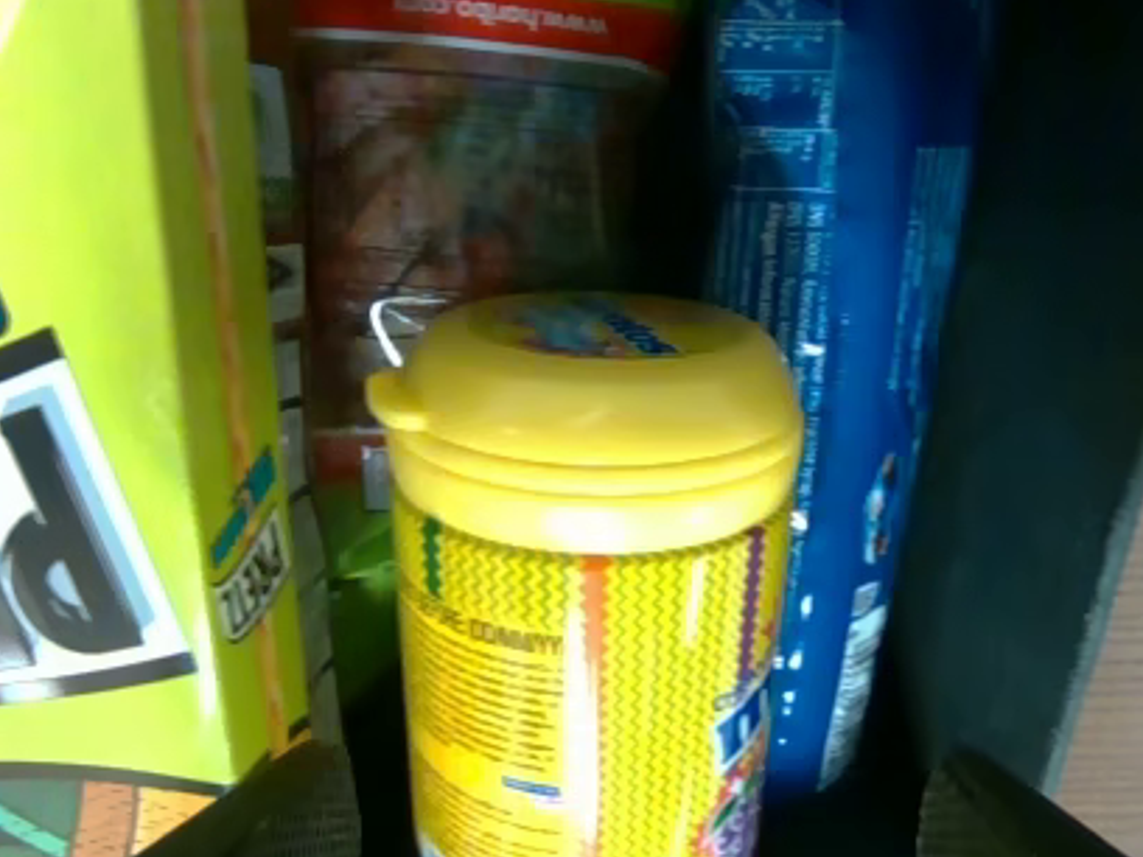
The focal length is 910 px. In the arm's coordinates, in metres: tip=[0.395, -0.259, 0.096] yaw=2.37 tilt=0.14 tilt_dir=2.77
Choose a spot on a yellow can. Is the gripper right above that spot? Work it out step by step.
Yellow can: at (584, 410)
Spot straight below the gripper: (604, 688)
Error right in the picture ~ -0.002 m
Error up in the picture ~ 0.035 m
Picture right, in the arm's axes = (cos(yaw), sin(yaw)) = (cos(2.37), sin(2.37)) = (-0.717, 0.697)
Picture up, in the arm's axes = (-sin(yaw), cos(yaw)) = (-0.697, -0.717)
Move = error right * picture right + error up * picture up = -0.002 * (-0.717, 0.697) + 0.035 * (-0.697, -0.717) = (-0.023, -0.026) m
Goal = tip + move = (0.395, -0.259) + (-0.023, -0.026) = (0.372, -0.285) m
Distance to move = sqrt((-0.023)**2 + (-0.026)**2) = 0.035 m
Lined up (within 0.02 m)? 0.035 >= 0.02, so no
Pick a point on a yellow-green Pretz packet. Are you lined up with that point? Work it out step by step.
Yellow-green Pretz packet: at (18, 648)
Spot straight below the gripper: (604, 688)
Error right in the picture ~ -0.066 m
Error up in the picture ~ 0.010 m
Picture right, in the arm's axes = (cos(yaw), sin(yaw)) = (cos(2.37), sin(2.37)) = (-0.717, 0.697)
Picture up, in the arm's axes = (-sin(yaw), cos(yaw)) = (-0.697, -0.717)
Move = error right * picture right + error up * picture up = -0.066 * (-0.717, 0.697) + 0.010 * (-0.697, -0.717) = (0.040, -0.053) m
Goal = tip + move = (0.395, -0.259) + (0.040, -0.053) = (0.435, -0.312) m
Distance to move = sqrt(0.040**2 + (-0.053)**2) = 0.066 m
Lined up (within 0.02 m)? 0.066 >= 0.02, so no
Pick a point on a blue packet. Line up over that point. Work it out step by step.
Blue packet: at (853, 37)
Spot straight below the gripper: (604, 688)
Error right in the picture ~ 0.039 m
Error up in the picture ~ 0.074 m
Picture right, in the arm's axes = (cos(yaw), sin(yaw)) = (cos(2.37), sin(2.37)) = (-0.717, 0.697)
Picture up, in the arm's axes = (-sin(yaw), cos(yaw)) = (-0.697, -0.717)
Move = error right * picture right + error up * picture up = 0.039 * (-0.717, 0.697) + 0.074 * (-0.697, -0.717) = (-0.080, -0.026) m
Goal = tip + move = (0.395, -0.259) + (-0.080, -0.026) = (0.315, -0.285) m
Distance to move = sqrt((-0.080)**2 + (-0.026)**2) = 0.084 m
Lined up before moving (within 0.02 m)? 0.084 >= 0.02, so no
